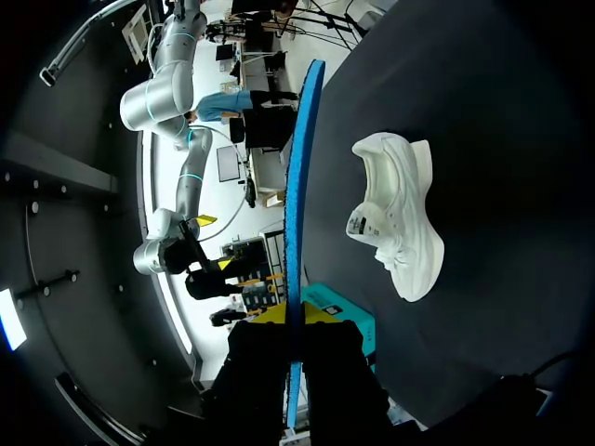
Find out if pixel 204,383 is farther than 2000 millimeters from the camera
yes
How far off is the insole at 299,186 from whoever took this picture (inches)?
around 3.0 inches
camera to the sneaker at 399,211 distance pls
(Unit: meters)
around 0.237 meters
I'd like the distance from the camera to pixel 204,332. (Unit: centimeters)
around 298.6 centimeters
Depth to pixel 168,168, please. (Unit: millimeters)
around 2699 millimeters
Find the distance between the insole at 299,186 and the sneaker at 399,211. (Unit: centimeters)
around 21.1 centimeters
